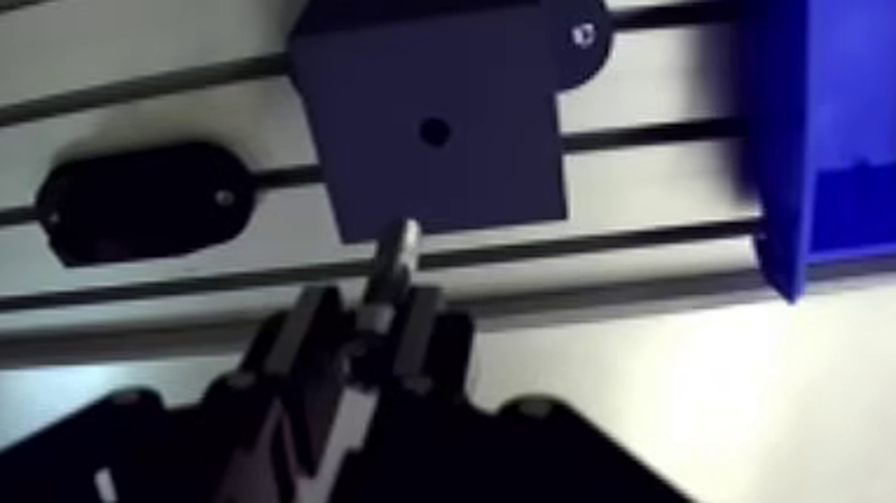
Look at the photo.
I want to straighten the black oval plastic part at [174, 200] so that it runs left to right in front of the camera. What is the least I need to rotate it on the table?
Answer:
7°
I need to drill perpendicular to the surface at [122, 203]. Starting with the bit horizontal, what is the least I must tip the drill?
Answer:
57°
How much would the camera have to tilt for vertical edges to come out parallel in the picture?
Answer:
54°
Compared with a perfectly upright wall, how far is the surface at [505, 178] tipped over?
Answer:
88°
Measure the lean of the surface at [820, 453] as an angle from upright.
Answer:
90°
